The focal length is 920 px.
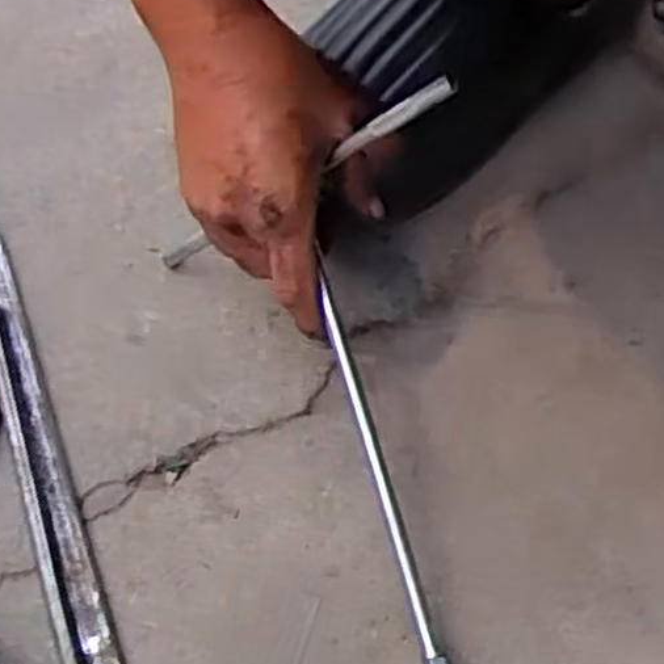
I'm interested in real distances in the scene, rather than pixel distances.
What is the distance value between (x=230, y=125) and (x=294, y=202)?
4.5 centimetres

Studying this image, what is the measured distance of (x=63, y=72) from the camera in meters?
0.594

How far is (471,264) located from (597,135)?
0.121 meters

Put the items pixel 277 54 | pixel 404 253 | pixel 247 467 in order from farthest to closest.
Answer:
1. pixel 404 253
2. pixel 247 467
3. pixel 277 54

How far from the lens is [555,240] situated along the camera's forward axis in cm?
54.5

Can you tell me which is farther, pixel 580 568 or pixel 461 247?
pixel 461 247

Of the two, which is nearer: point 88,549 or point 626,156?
point 88,549

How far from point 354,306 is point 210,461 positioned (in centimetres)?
11.9

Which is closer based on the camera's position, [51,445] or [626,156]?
[51,445]

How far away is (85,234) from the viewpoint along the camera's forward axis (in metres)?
0.544

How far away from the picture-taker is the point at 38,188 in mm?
558

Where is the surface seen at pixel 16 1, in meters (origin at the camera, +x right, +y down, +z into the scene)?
(-0.198, -0.205, 0.609)

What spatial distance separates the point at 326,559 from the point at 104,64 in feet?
1.110

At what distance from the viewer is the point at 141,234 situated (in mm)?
548

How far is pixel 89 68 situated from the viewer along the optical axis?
1.949 ft

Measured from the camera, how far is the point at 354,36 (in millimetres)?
527

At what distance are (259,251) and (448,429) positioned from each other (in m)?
0.139

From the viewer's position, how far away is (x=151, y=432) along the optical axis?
48.7 cm

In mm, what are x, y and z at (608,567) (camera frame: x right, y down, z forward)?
(142, 121, 461)

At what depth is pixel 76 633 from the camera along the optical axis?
0.426 m

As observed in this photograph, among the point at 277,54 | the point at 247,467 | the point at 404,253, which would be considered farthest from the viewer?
the point at 404,253

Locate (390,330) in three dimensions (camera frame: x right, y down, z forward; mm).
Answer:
(33, 0, 518)

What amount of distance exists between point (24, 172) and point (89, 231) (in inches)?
2.26
